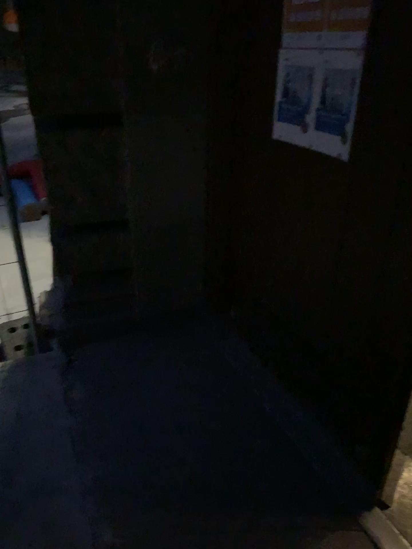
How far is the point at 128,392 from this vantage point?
6.87 feet

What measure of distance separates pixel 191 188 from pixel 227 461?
1248mm

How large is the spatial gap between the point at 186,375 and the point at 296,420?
568 mm

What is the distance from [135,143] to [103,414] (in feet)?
3.97

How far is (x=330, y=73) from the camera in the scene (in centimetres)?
141

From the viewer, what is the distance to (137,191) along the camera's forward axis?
2186mm

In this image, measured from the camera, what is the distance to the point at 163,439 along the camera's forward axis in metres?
1.84

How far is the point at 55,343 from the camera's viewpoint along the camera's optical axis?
7.95ft

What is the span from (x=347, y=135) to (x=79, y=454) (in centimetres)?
151

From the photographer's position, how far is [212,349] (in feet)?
7.83

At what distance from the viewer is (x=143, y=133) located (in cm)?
206

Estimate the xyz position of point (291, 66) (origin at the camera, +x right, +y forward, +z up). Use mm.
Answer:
(305, 1603, 711)

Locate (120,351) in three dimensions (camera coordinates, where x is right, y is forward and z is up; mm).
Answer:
(-442, 2373, -433)

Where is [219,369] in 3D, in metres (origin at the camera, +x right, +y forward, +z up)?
(0.07, 2.24, -0.49)

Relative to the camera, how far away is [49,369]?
2256 millimetres

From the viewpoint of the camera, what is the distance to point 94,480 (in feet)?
5.48

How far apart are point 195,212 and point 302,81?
3.03ft

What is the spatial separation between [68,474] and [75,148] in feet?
4.48
